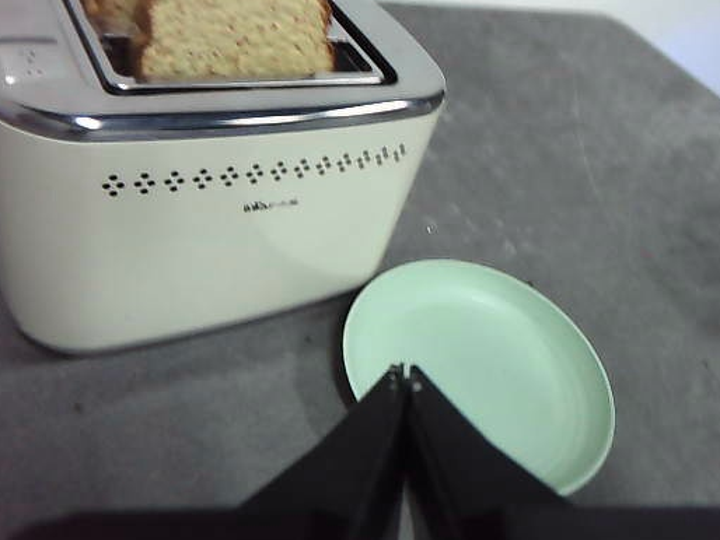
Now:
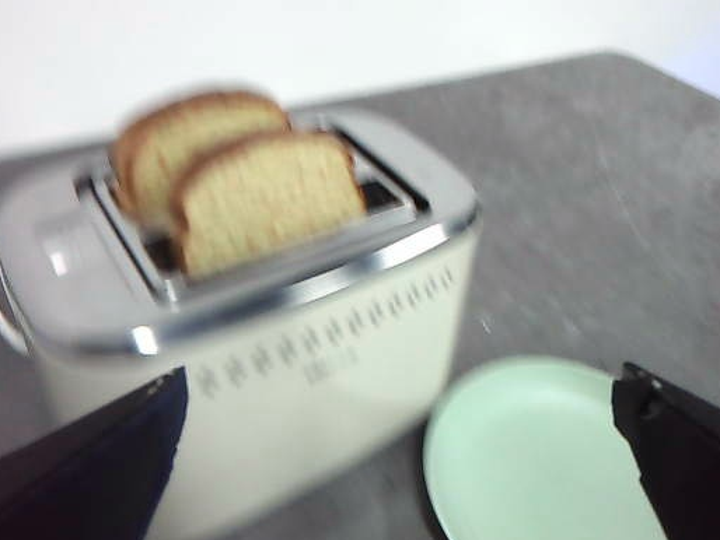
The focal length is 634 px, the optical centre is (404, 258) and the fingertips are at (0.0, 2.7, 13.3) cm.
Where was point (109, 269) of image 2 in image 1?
[64, 56]
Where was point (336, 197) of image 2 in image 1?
[305, 44]
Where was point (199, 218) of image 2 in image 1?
[163, 26]
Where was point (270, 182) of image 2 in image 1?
[242, 9]
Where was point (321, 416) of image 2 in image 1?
[253, 254]
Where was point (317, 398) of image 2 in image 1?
[252, 232]
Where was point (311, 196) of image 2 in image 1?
[281, 36]
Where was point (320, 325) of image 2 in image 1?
[266, 160]
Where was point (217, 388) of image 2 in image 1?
[154, 193]
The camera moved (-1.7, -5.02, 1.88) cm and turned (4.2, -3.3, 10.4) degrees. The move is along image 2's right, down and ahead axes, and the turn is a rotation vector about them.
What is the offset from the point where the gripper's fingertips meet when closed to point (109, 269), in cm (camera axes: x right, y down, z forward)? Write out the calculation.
Match in image 1: (64, 56)
Lens distortion: small
Corrected for the turn = (64, 56) rotated by (-4.2, 3.3, -10.4) degrees = (90, 169)
Parallax in y = 169 - 269 = -100 px
Pixels from centre = 169 - 258 = -89 px
Depth = (focal length * move down - pixels from centre * move ahead) / parallax = (634 * (-5.02) - (-89) * 1.88) / (-100) = (-3182.68 - (-167.32)) / (-100) = -3015.36 / (-100) = 30.2 cm
Right of the camera = (x - centre x) * depth / focal length = (109 - 404) * 30.2 / 634 = -14.1 cm
Down from the camera = (y - centre y) * depth / focal length = (269 - 258) * 30.2 / 634 = 0.5 cm
From the fingertips = (right, down, depth) - fingertips = (-14.1, 0.5, 30.2) - (0.0, 2.7, 13.3) = (-14.1, -2.2, 16.9) cm
Would closing now pinch that exact spot? no
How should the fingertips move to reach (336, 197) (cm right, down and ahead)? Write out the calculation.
Match in image 1: (305, 44)
Lens distortion: small
Corrected for the turn = (305, 44) rotated by (-4.2, 3.3, -10.4) degrees = (312, 113)
Parallax in y = 113 - 197 = -84 px
Pixels from centre = 113 - 258 = -145 px
Depth = (focal length * move down - pixels from centre * move ahead) / parallax = (634 * (-5.02) - (-145) * 1.88) / (-84) = (-3182.68 - (-272.6)) / (-84) = -2910.08 / (-84) = 34.6 cm
Right of the camera = (x - centre x) * depth / focal length = (336 - 404) * 34.6 / 634 = -3.7 cm
Down from the camera = (y - centre y) * depth / focal length = (197 - 258) * 34.6 / 634 = -3.3 cm
From the fingertips = (right, down, depth) - fingertips = (-3.7, -3.3, 34.6) - (0.0, 2.7, 13.3) = (-3.7, -6.0, 21.3) cm
Would closing now pinch that exact spot? no
